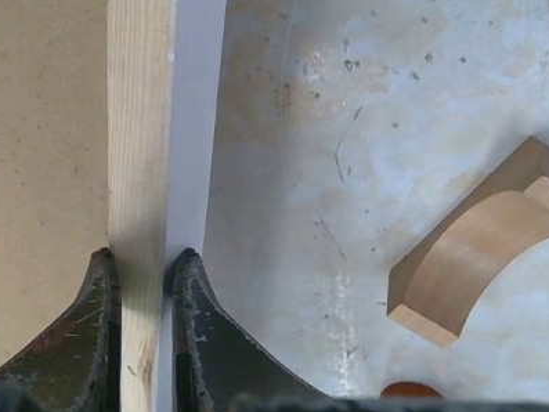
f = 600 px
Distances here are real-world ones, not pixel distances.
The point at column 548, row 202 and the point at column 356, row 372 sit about 12.8 centimeters from each other.
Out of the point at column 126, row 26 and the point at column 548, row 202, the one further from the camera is the point at column 548, row 202.
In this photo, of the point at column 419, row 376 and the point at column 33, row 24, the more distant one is the point at column 419, row 376.
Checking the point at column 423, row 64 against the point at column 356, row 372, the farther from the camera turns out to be the point at column 356, row 372.
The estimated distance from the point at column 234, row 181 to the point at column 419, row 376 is 12.1 centimeters.
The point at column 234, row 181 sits 24.2 centimeters from the camera.
